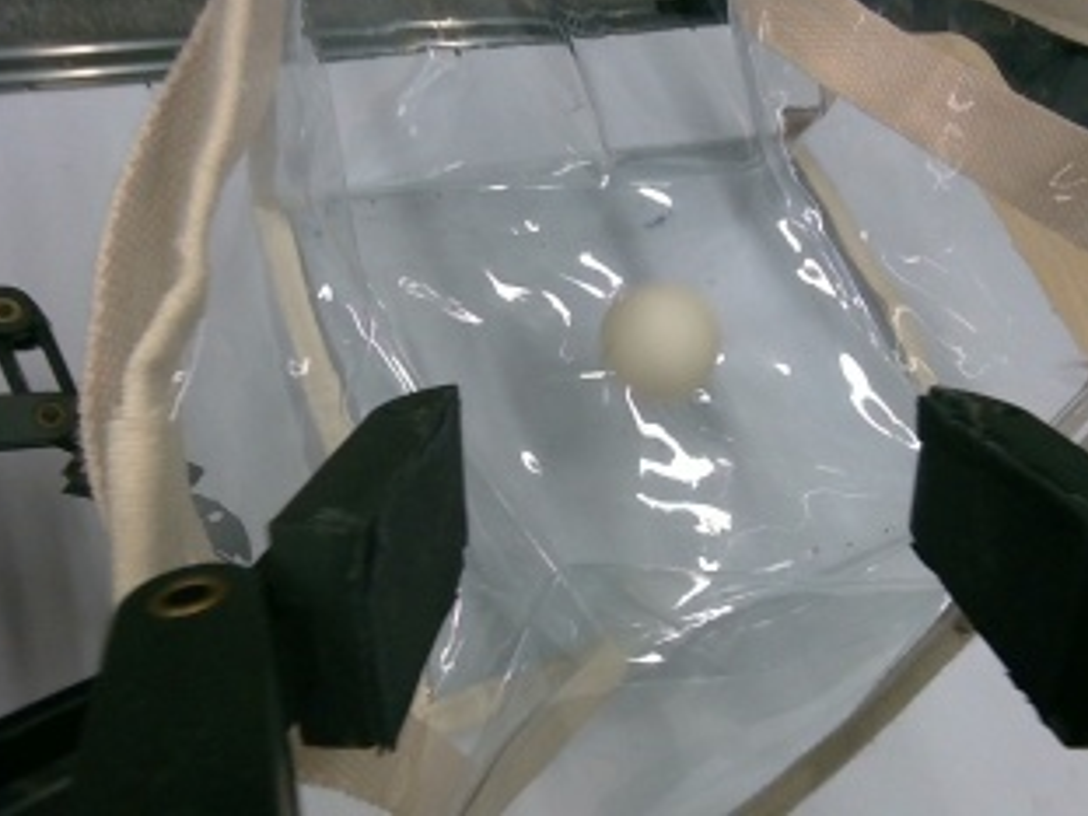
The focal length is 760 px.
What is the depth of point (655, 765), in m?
0.25
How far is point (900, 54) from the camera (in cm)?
21.8
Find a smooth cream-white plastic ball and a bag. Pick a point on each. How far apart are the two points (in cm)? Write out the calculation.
Smooth cream-white plastic ball: at (659, 334), depth ≈ 31.6 cm
Bag: at (816, 166), depth ≈ 37.0 cm
Offset across the image ≈ 11.7 cm
Depth offset = 37.0 - 31.6 = 5.4 cm
Total distance = sqrt(offset across the image^2 + depth offset^2) = sqrt(11.7^2 + 5.4^2) = 12.9 cm
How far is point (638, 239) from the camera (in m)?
0.33
